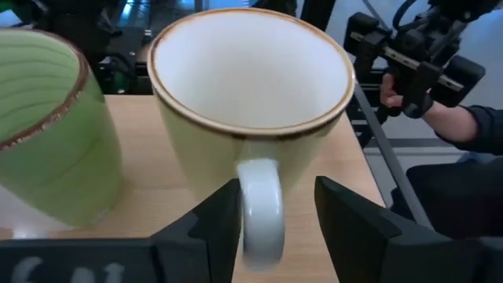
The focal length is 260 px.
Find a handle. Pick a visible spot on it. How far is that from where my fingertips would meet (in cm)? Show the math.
Where the fingertips would meet: pixel (277, 189), depth ≈ 11.0 cm
Handle: pixel (261, 212), depth ≈ 9.1 cm
Ahead = object depth - fingertip depth = 9.1 - 11.0 = -1.9 cm
Right of the fingertips ≈ -0.7 cm
Down from the fingertips ≈ 0.5 cm
Distance = √(ahead² + right² + down²) = √((-1.9)² + (-0.7)² + 0.5²) = 2.1 cm
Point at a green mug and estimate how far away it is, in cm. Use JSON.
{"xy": [48, 134], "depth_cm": 11.2}
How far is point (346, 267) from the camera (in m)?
0.078
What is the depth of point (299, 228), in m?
0.201
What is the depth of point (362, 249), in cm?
6.8
